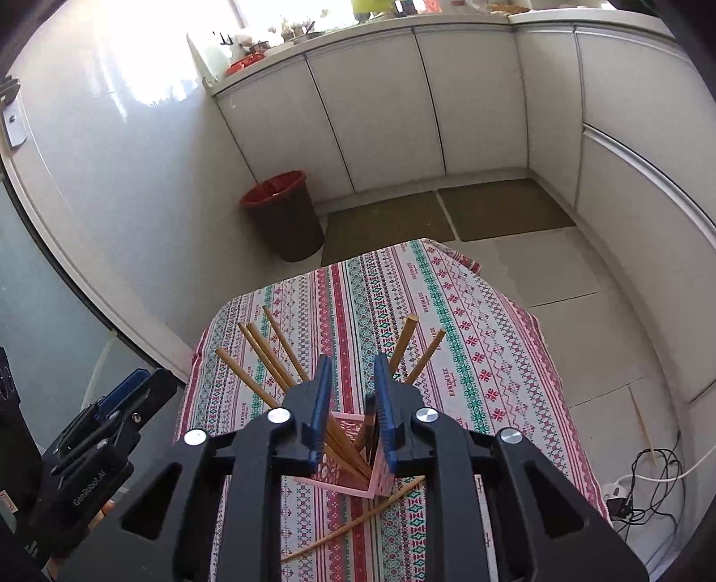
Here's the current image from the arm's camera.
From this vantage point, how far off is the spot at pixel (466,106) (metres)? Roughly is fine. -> 0.80 m
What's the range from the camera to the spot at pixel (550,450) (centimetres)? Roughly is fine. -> 22 cm
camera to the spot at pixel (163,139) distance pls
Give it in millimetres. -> 561 mm
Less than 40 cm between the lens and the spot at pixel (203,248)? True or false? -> False
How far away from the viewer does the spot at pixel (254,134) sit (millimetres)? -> 926 mm
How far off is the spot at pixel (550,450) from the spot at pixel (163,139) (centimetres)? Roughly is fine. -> 106 cm
